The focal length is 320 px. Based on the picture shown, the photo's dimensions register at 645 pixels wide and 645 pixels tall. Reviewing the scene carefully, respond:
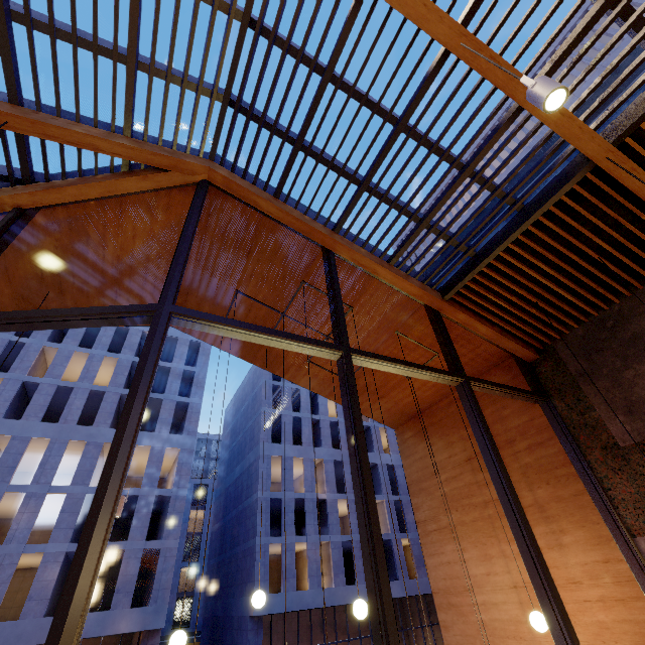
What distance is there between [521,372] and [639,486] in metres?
2.17

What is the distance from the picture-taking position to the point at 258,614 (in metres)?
20.6

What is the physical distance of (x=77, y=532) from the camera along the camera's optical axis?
21.0 m

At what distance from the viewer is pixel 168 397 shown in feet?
86.0

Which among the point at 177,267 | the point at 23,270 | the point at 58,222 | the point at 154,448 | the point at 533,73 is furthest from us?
the point at 154,448

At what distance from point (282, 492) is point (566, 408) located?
82.1 ft

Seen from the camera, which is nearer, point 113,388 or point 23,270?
point 23,270

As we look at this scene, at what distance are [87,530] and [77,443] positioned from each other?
26.5 metres

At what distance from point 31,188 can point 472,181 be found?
5657mm

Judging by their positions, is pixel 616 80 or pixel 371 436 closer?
pixel 616 80

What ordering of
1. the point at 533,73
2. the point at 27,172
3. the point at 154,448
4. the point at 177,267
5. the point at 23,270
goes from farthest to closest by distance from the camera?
the point at 154,448
the point at 533,73
the point at 23,270
the point at 27,172
the point at 177,267

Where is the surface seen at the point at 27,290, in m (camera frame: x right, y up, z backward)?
(-5.01, 0.54, -5.48)

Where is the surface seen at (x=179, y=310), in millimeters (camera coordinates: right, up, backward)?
(-1373, 112, -3105)

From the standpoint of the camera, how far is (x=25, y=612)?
1647cm

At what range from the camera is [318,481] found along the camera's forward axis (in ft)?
95.2

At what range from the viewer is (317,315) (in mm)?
6457

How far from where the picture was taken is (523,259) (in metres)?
4.93

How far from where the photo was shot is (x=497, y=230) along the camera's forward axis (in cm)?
478

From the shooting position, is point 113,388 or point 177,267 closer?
point 177,267

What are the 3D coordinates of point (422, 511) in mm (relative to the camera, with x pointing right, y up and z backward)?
(2252, -4243, -7242)

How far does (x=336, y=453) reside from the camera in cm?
3017

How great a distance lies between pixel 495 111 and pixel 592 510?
5.52m

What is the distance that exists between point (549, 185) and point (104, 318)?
5397 millimetres
